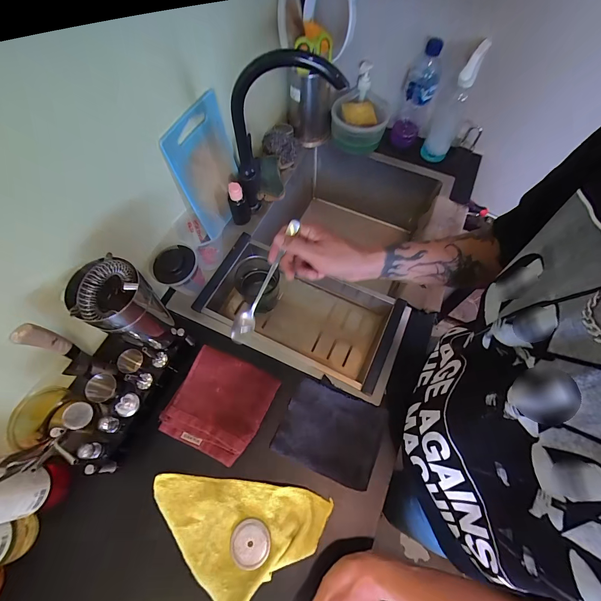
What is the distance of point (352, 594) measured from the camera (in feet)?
1.233

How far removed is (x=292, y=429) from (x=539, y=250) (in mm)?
422

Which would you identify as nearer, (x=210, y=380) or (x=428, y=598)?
(x=428, y=598)

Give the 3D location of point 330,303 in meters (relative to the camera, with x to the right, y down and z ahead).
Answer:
(0.065, 0.007, 0.663)

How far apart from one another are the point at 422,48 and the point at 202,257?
2.937ft

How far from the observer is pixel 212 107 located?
49.8cm

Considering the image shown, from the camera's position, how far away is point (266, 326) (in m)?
0.643

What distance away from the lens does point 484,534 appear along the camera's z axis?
31.2cm

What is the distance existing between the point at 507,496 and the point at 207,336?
49.8 cm

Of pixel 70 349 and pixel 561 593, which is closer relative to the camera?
pixel 561 593

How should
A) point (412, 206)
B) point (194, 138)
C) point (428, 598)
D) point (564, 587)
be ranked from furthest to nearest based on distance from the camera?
point (412, 206) > point (194, 138) > point (428, 598) > point (564, 587)

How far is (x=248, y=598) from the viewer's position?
0.403 meters

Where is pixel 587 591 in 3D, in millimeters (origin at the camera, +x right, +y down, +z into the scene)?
(178, 180, 190)

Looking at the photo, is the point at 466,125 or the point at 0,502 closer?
the point at 0,502

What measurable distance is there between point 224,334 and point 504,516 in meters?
0.474

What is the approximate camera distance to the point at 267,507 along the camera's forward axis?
45.9cm

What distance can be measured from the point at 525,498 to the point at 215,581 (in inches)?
15.90

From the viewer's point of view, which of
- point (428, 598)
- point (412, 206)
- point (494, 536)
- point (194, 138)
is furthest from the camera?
point (412, 206)

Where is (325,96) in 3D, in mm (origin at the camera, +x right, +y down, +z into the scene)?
(59, -479, 719)

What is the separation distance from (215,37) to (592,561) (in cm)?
57.4

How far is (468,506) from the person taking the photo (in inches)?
13.24

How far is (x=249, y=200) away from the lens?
720 mm

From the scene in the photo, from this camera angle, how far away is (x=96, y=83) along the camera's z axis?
55.3 centimetres
